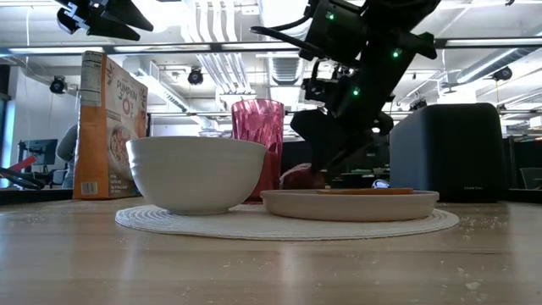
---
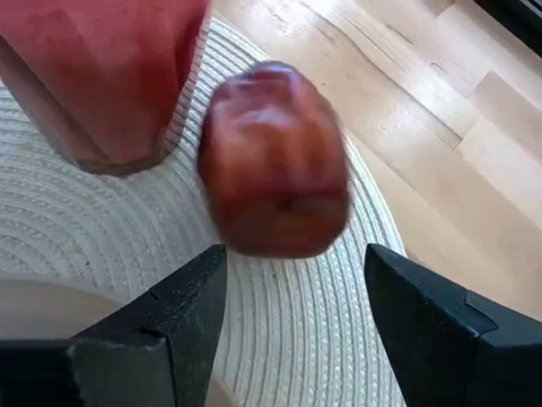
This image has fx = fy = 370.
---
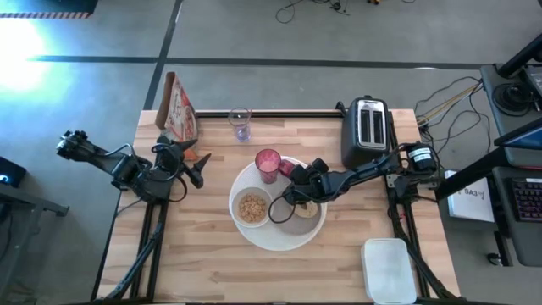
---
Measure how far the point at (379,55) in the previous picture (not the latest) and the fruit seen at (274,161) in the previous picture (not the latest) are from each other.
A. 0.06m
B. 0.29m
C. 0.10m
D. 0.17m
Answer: D.
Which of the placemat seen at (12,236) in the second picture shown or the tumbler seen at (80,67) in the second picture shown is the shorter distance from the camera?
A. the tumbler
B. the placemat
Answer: A.
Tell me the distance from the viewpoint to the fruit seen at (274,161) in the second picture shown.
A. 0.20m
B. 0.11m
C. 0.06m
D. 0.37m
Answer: B.
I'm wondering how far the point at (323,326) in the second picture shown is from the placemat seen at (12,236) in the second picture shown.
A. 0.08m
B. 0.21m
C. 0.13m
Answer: C.
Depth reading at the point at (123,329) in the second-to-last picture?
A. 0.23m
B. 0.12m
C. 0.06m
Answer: C.
